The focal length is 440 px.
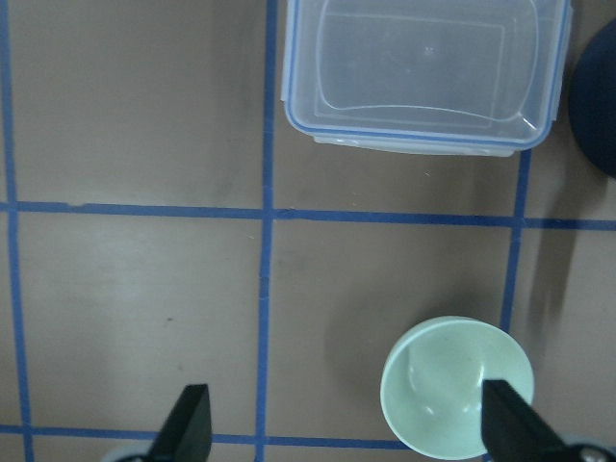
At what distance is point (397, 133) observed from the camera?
336 mm

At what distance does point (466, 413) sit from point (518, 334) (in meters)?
0.093

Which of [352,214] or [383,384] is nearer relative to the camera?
[383,384]

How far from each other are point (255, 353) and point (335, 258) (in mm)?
126

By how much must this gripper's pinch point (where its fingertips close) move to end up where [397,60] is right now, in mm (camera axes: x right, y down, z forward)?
(51, -184, 169)

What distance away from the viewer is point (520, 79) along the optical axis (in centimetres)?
33.0

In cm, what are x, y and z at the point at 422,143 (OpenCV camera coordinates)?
(8.3, -6.4, 34.0)

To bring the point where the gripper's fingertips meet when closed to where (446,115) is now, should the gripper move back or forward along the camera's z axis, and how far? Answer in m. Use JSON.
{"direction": "forward", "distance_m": 0.175}

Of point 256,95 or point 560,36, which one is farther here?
point 256,95

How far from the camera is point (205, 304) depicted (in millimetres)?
439

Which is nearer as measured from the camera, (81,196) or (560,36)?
(560,36)

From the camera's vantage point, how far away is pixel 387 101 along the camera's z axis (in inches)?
13.08

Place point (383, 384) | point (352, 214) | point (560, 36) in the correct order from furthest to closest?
point (352, 214) > point (383, 384) > point (560, 36)

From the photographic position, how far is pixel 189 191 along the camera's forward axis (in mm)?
421

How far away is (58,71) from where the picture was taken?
405mm

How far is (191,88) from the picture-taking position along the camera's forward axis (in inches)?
15.98

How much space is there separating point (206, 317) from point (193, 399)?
0.319 metres

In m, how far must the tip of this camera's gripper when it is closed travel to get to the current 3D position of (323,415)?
0.326

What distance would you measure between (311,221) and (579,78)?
268 millimetres

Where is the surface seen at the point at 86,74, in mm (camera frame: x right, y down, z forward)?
(-208, -140, 405)

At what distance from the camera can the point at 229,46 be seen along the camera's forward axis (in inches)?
15.74

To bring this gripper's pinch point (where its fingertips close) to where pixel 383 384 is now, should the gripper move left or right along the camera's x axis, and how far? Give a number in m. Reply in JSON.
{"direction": "right", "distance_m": 0.051}

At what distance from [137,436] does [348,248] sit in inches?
11.69

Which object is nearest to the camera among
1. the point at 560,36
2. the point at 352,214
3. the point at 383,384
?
the point at 560,36

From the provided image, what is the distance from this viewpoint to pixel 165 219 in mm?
426

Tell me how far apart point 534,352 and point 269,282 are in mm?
273

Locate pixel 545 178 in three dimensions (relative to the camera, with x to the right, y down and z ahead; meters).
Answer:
(0.216, -0.046, 0.415)
